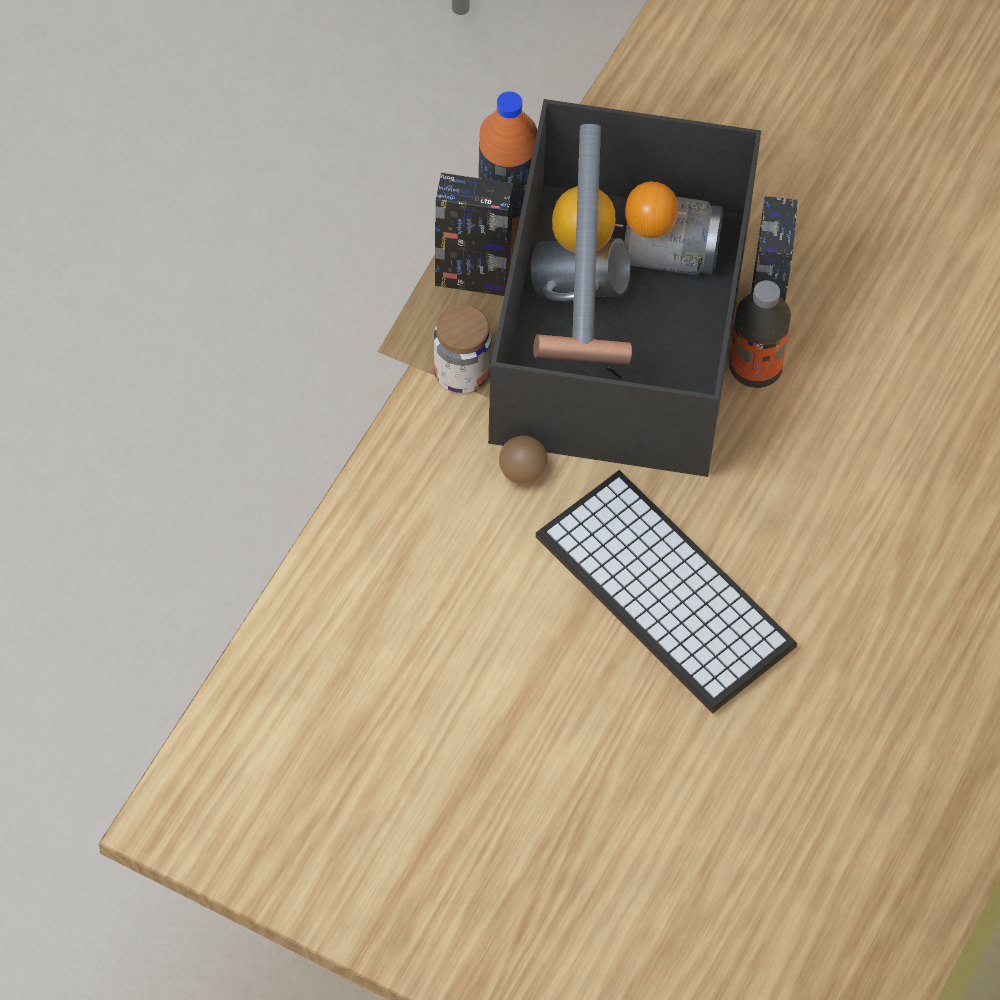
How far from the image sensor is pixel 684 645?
4036 mm

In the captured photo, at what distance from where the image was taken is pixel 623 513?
4122 mm

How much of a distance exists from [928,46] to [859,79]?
0.104m

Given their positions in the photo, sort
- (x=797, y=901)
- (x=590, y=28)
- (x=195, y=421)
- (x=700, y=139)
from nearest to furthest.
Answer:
1. (x=797, y=901)
2. (x=700, y=139)
3. (x=195, y=421)
4. (x=590, y=28)

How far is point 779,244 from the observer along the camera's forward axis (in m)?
4.113

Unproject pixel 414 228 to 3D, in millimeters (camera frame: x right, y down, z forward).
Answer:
(-126, -401, 5277)

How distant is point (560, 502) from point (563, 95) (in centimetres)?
140.0

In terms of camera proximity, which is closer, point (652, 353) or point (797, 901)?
point (797, 901)

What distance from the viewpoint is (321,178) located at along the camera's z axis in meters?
5.319

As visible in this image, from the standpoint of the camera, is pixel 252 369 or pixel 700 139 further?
pixel 252 369

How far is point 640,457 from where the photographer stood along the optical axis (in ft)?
13.635

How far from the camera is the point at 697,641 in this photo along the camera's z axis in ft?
13.250

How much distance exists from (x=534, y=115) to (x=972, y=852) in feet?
5.932

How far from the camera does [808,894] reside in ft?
12.801

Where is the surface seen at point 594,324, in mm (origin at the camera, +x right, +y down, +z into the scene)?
(113, -210, 4269)

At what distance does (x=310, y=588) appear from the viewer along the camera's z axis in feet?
13.397

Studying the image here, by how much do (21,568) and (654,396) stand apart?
1.275m
